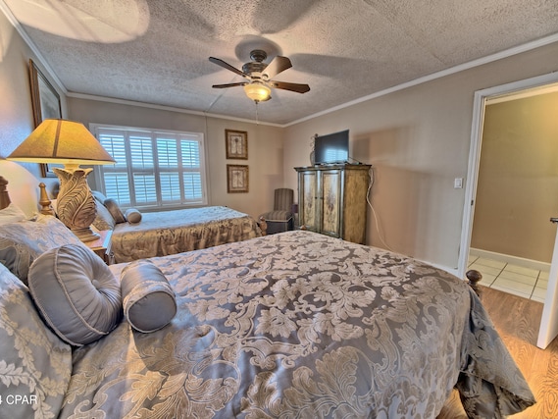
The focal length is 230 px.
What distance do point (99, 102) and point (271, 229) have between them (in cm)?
341

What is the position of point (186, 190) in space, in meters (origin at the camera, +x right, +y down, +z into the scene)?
(-1.73, -0.35, 4.36)

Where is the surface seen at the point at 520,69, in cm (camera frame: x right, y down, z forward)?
(227, -132, 216)

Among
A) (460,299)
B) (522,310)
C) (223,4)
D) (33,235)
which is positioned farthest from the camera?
(522,310)

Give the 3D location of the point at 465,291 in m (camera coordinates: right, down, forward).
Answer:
(0.93, 0.41, 1.15)

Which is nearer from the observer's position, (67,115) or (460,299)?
(460,299)

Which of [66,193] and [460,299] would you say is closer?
[460,299]

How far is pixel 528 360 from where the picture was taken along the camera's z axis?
1600 mm

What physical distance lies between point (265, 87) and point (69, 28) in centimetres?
165

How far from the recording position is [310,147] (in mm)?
4656

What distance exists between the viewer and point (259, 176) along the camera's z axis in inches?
201

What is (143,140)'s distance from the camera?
12.7 ft

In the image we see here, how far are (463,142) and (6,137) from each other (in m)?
4.02

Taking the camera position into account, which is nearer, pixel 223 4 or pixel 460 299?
pixel 460 299

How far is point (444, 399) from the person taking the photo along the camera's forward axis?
40.4 inches

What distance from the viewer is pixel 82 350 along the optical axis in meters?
0.72

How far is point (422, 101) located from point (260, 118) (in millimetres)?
2876

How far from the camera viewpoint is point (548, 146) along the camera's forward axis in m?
2.96

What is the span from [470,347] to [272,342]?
1.10m

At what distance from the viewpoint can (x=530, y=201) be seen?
3154 mm

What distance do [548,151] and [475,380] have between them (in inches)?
136

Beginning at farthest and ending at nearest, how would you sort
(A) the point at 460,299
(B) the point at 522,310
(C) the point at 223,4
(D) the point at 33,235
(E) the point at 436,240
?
(E) the point at 436,240 → (B) the point at 522,310 → (C) the point at 223,4 → (A) the point at 460,299 → (D) the point at 33,235

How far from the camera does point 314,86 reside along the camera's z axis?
311 cm
